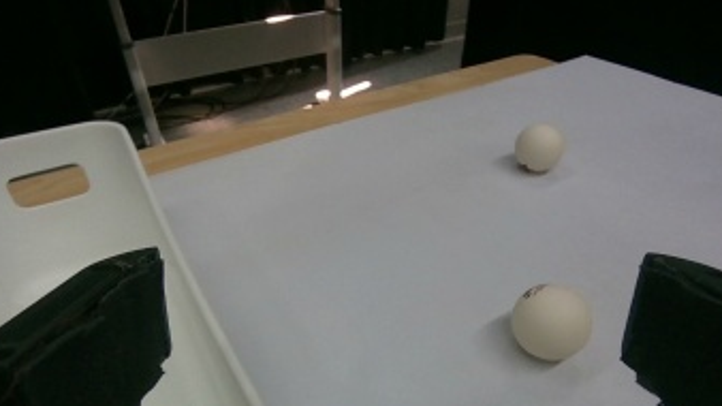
width (the white ball located at x=552, y=310): 3.8 centimeters
estimated depth of the white ball located at x=552, y=310: 23.4 centimeters
